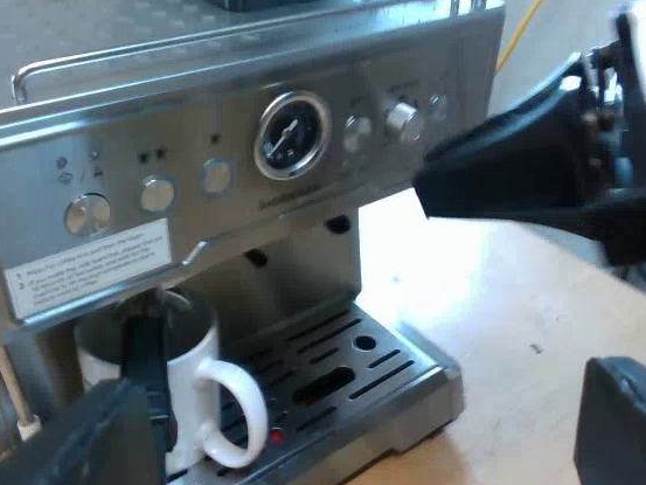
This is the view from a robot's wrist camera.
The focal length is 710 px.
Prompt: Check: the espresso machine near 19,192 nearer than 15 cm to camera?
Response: no

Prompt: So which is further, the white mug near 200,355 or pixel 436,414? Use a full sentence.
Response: From the camera's viewpoint, the farther of the white mug near 200,355 and pixel 436,414 is pixel 436,414.

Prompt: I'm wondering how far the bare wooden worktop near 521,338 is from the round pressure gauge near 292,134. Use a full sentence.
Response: The round pressure gauge near 292,134 and the bare wooden worktop near 521,338 sit about 40.0 cm from each other.

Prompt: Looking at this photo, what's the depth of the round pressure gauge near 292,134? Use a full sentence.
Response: The distance between the lens and the round pressure gauge near 292,134 is 34.4 cm.

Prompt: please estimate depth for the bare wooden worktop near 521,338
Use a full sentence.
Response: The depth of the bare wooden worktop near 521,338 is 65.9 cm.

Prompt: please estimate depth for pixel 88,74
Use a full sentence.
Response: The z-distance from the camera to pixel 88,74 is 28.1 cm.

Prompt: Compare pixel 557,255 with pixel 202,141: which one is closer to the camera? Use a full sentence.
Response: In the depth comparison of pixel 557,255 and pixel 202,141, the closer one is pixel 202,141.

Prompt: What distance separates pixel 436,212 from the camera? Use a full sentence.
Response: In camera coordinates, pixel 436,212 has a depth of 28.3 cm.

